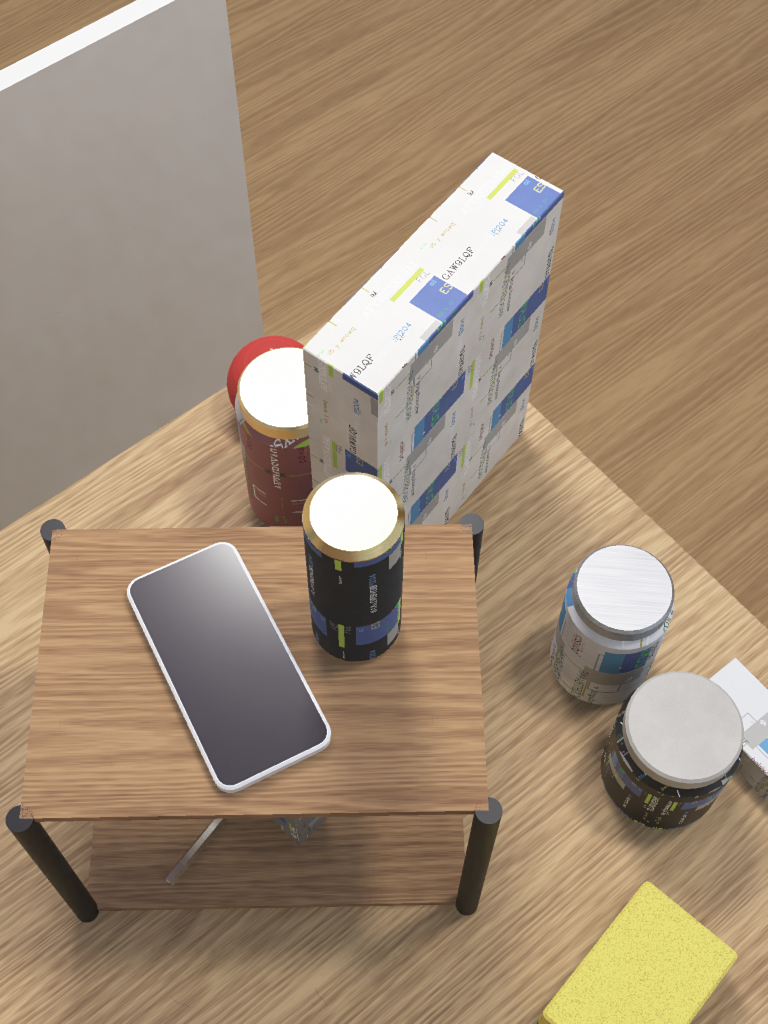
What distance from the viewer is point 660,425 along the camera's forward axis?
2031 mm

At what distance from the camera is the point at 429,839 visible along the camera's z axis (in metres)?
0.96

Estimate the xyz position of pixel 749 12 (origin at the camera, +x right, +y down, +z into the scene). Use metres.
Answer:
(0.661, -0.903, 2.478)

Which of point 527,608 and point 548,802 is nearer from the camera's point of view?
point 548,802

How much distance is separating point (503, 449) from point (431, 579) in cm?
30.5

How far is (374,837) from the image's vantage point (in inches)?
37.77

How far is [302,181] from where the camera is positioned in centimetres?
226.7

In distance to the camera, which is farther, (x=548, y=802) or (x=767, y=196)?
(x=767, y=196)

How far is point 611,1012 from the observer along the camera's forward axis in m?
0.87

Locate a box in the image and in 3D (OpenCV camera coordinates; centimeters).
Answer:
(438, 347), at (3.4, -10.2, 85.1)

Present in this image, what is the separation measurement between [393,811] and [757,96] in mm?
1947

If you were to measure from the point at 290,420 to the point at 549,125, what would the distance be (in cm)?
153.7

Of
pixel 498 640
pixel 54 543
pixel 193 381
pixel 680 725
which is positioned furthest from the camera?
pixel 193 381

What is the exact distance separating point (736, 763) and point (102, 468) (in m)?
0.55

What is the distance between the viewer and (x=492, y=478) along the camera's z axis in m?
1.11

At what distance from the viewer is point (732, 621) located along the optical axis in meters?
1.05

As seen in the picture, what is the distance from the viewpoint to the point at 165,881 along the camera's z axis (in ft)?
3.09

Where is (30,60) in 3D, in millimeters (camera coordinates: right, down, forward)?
(-291, -372, 1129)
